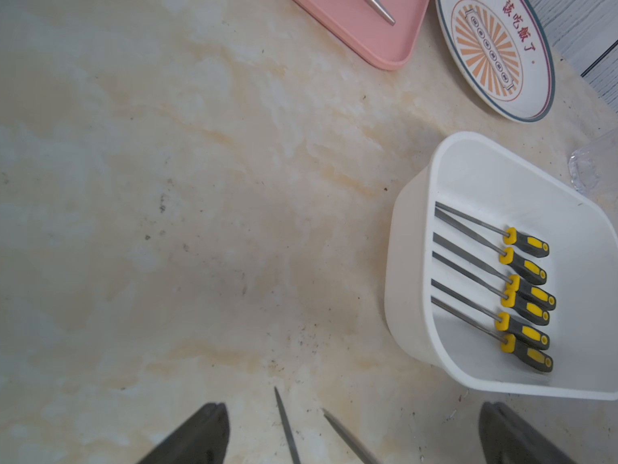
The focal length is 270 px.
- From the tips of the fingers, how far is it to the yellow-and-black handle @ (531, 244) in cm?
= 28
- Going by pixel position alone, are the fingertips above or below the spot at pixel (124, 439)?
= above
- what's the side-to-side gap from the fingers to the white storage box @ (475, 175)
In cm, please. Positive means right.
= +11
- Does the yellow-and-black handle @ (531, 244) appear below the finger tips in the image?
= no
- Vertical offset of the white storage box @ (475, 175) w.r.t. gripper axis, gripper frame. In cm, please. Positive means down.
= -4
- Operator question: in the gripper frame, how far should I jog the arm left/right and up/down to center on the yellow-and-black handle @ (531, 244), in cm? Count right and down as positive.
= [+20, +3]
